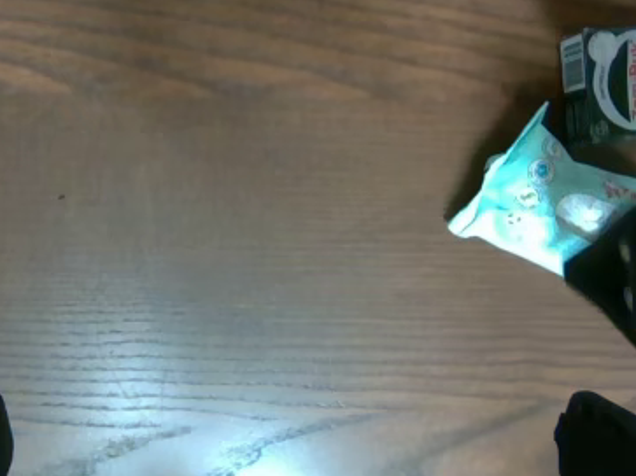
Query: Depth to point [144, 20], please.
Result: 12in
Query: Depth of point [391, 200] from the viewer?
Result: 13in
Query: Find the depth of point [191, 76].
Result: 12in
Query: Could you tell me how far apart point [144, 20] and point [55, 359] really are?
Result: 7in
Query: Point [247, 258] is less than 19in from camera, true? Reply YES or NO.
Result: YES
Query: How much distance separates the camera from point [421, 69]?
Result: 13in
